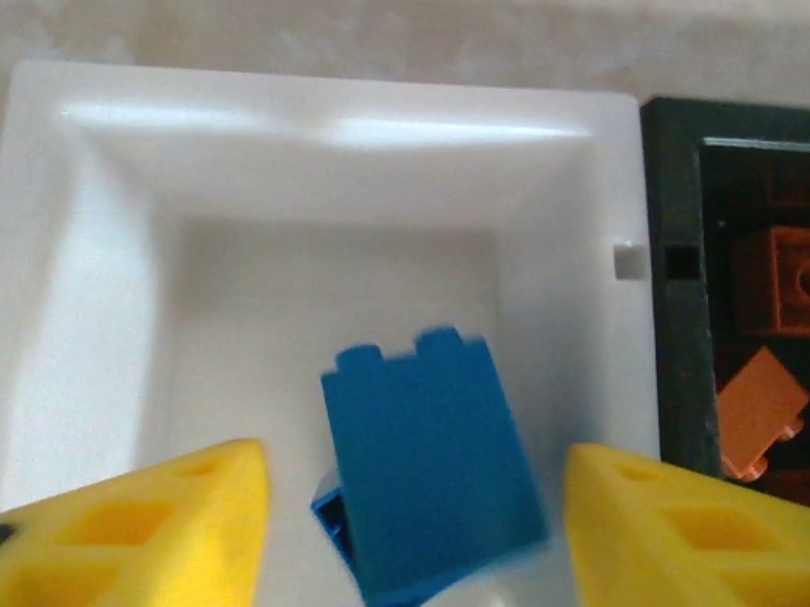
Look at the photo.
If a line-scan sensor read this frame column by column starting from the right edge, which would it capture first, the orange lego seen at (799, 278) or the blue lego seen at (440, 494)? the orange lego
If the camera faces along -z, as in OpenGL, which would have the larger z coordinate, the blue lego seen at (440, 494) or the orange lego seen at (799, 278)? the blue lego
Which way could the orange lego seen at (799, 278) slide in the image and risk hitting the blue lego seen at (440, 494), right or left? left
